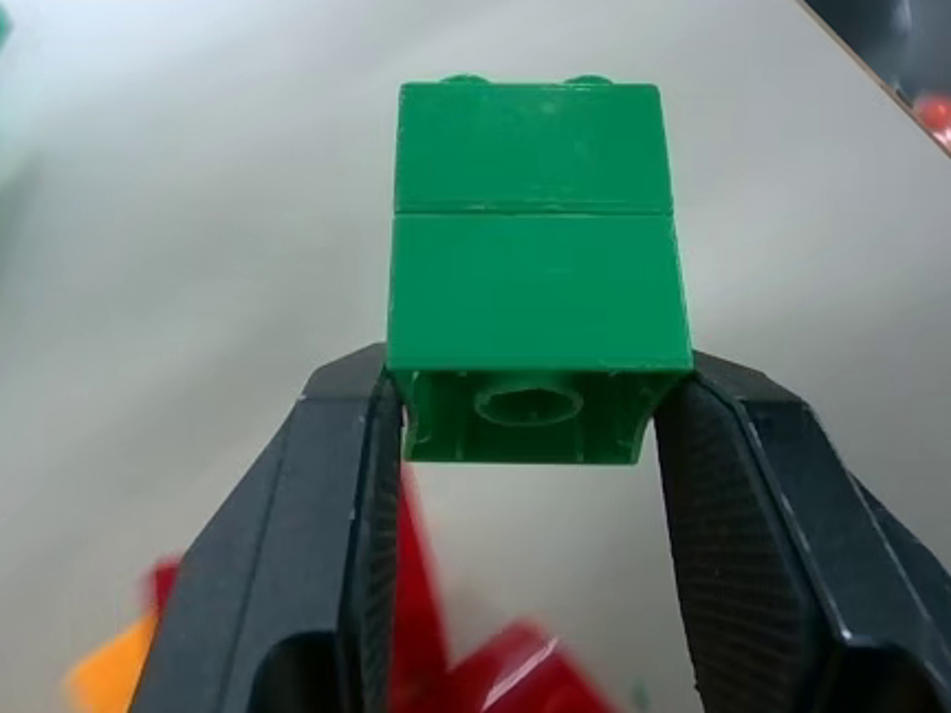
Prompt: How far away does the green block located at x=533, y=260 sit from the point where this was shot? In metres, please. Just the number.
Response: 0.09

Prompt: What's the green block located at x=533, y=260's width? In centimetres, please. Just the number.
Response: 3

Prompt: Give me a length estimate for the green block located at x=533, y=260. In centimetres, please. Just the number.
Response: 4

